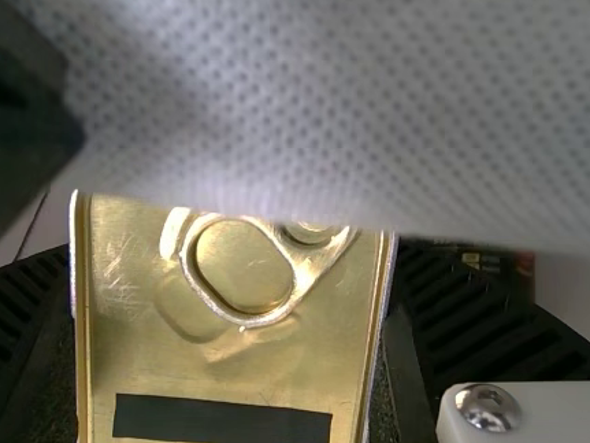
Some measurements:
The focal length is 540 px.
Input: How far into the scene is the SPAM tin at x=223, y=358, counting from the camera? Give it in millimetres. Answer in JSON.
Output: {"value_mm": 95}
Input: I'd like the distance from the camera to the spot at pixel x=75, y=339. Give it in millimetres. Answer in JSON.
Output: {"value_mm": 93}
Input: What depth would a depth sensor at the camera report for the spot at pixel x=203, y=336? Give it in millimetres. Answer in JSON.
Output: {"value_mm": 95}
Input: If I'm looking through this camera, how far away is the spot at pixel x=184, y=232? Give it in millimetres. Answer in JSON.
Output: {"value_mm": 91}
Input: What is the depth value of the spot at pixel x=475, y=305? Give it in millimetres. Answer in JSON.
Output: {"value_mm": 90}
